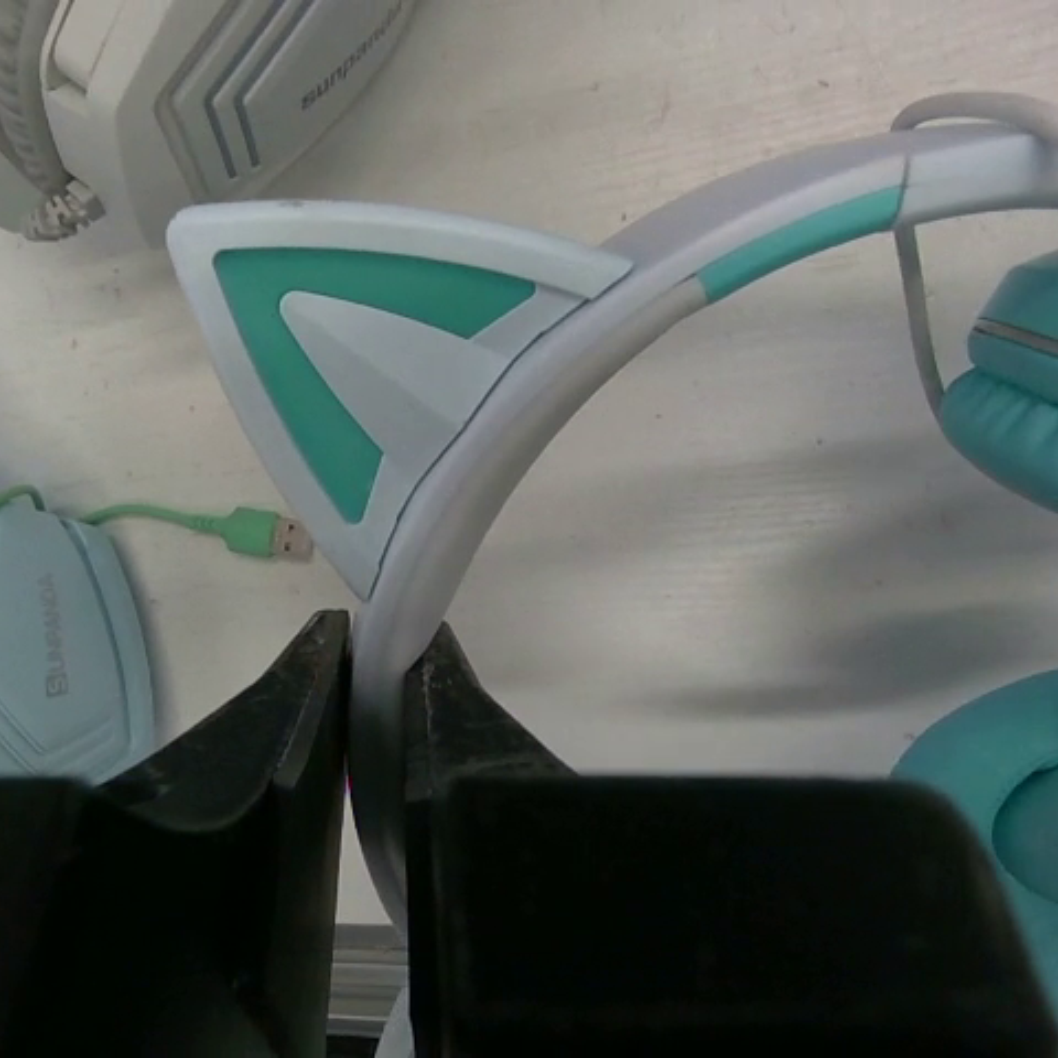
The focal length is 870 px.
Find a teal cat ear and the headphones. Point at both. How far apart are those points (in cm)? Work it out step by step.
Teal cat ear: at (366, 325), depth ≈ 10.7 cm
Headphones: at (404, 353), depth ≈ 10.8 cm
Gap across the image ≈ 0.6 cm
Depth gap = 10.8 - 10.7 = 0.1 cm
Straight-line distance = sqrt(gap across the image^2 + depth gap^2) = sqrt(0.6^2 + 0.1^2) = 0.6 cm
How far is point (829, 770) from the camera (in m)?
0.27
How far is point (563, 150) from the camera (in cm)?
23.7
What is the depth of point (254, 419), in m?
0.11
